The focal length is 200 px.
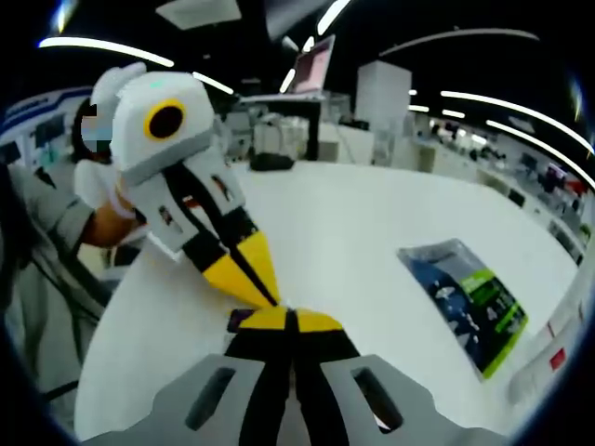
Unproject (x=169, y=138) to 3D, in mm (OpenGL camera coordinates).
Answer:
(-77, 51, -95)

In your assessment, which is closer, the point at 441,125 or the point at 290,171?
the point at 290,171

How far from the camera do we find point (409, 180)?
0.427 metres

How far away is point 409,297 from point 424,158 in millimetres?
3129

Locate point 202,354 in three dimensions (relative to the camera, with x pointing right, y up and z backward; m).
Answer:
(-0.057, -0.081, -0.091)

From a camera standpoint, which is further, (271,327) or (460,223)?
(460,223)

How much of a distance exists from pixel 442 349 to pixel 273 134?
67.15 inches

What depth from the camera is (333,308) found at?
131 millimetres

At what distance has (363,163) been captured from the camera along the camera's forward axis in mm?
1942

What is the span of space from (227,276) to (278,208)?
0.517 ft

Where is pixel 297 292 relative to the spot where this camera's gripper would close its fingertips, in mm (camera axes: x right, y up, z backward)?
(-10, 2, -16)

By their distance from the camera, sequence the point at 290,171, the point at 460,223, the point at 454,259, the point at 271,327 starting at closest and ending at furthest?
the point at 271,327 → the point at 454,259 → the point at 460,223 → the point at 290,171

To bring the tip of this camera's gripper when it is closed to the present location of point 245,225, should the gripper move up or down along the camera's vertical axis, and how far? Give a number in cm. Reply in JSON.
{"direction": "up", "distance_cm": 5.3}

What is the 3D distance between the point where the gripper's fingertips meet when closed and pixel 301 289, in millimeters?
19

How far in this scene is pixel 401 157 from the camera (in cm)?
273.5

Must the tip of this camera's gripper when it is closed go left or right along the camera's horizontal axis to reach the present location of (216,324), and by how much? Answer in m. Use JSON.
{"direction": "left", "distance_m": 0.064}

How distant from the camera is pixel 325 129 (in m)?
1.810

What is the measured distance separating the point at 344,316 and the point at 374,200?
22.5 centimetres

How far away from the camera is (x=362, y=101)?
3.565 meters

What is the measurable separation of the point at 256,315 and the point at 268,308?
0.017 metres

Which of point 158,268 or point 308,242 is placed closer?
point 158,268

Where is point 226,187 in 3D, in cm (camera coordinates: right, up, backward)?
(-4.9, 2.5, -13.5)

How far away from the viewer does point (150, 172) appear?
10.6 centimetres

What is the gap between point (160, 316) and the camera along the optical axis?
0.108 metres

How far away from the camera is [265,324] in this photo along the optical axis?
8.7 cm

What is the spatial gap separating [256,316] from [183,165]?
116 mm

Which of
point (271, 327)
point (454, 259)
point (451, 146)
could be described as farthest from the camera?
point (451, 146)
